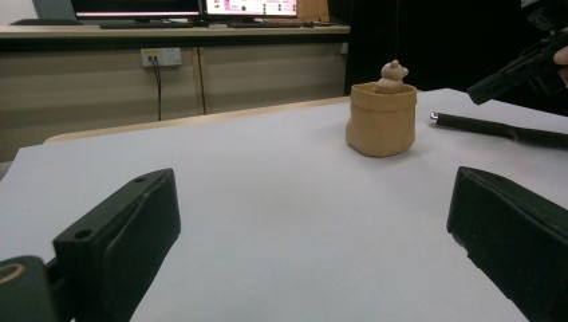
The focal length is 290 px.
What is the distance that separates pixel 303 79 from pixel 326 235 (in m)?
1.554

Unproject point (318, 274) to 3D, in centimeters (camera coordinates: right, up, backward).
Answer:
(2.3, -7.7, -19.7)

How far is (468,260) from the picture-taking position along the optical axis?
20.7 cm

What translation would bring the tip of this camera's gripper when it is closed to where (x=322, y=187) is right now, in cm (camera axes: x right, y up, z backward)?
(2.8, -1.8, -17.9)

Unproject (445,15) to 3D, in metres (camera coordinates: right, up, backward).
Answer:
(0.640, 0.581, -1.148)

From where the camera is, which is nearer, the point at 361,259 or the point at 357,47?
the point at 361,259

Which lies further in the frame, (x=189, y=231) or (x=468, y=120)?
(x=468, y=120)

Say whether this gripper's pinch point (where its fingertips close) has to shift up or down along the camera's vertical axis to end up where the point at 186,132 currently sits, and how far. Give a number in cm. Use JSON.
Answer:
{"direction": "up", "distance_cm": 4.9}

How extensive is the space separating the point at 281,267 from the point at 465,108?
0.509 m

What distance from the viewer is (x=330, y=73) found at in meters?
1.739

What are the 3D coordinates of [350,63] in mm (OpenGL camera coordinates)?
(333, 496, -1475)

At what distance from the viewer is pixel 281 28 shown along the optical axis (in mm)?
1480

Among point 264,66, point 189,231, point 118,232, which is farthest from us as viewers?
point 264,66

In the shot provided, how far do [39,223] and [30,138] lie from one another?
136.3cm

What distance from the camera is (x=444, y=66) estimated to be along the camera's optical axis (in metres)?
1.194

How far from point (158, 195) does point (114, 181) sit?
10.21 inches

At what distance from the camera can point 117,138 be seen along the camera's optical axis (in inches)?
15.38

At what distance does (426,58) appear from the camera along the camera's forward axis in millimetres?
1271

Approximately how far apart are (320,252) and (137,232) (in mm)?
166

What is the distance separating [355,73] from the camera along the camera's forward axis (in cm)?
149.7

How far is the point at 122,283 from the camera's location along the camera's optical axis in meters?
0.063

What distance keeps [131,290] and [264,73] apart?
63.15 inches

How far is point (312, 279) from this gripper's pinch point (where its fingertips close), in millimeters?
107

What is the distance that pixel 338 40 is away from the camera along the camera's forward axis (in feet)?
5.476

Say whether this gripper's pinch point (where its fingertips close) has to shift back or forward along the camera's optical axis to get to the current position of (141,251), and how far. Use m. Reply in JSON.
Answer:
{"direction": "back", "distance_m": 0.043}

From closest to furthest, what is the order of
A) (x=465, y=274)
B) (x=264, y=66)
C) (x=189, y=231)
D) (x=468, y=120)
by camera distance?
(x=465, y=274), (x=189, y=231), (x=468, y=120), (x=264, y=66)
